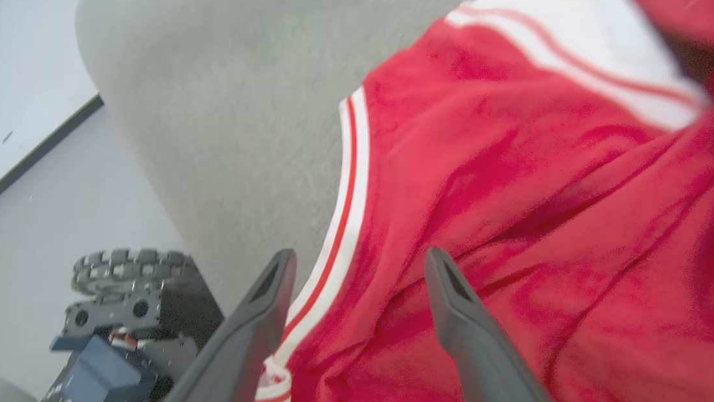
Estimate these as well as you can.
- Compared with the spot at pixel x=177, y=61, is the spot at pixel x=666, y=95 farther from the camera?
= no
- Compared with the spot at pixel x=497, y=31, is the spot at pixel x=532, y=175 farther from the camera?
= no
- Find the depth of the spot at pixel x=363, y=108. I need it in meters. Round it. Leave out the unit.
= 0.17
